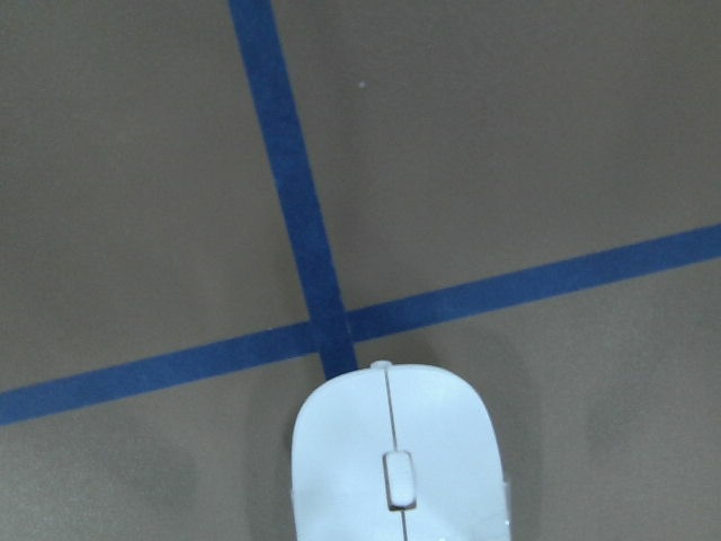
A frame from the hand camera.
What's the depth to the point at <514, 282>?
Its depth is about 15.1 cm.
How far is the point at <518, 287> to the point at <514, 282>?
I'd say 0.2 cm.
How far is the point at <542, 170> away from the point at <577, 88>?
I get 2.3 cm.
